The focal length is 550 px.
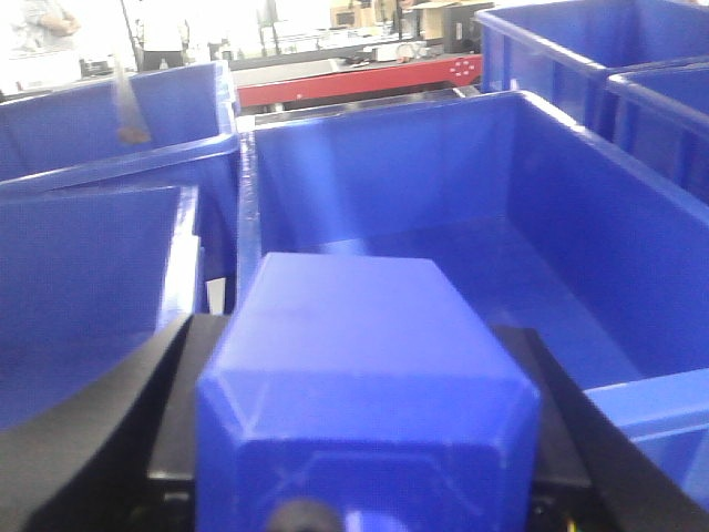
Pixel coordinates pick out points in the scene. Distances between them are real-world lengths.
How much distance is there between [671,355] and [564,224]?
7.09 inches

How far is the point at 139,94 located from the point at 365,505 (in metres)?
0.845

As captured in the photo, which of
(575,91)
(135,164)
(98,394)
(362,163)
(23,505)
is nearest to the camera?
(23,505)

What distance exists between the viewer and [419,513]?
0.217ft

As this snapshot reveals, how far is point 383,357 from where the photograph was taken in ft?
0.257

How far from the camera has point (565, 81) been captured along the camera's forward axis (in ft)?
2.656

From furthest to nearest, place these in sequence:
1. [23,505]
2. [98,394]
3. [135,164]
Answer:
[135,164]
[98,394]
[23,505]

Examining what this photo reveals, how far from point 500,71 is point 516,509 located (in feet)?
3.527

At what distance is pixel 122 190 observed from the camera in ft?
1.732

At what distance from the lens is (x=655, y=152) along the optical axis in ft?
2.060

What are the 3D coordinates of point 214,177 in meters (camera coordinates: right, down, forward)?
(-0.130, -0.067, 0.560)

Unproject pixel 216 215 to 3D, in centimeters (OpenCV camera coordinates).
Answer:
(-13.2, -3.0, 57.9)

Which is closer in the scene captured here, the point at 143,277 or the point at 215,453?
the point at 215,453

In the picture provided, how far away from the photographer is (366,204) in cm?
70.2

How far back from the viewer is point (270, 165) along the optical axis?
658 mm

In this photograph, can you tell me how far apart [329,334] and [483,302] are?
1.747 ft

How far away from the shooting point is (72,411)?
0.076 metres

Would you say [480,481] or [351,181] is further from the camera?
[351,181]

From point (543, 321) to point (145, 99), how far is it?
0.628 meters

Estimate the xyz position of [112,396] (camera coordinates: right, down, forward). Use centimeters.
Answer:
(-3.3, 2.2, 8.1)

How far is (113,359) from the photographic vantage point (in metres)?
0.562

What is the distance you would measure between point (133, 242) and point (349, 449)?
0.526m

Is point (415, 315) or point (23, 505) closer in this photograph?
point (23, 505)
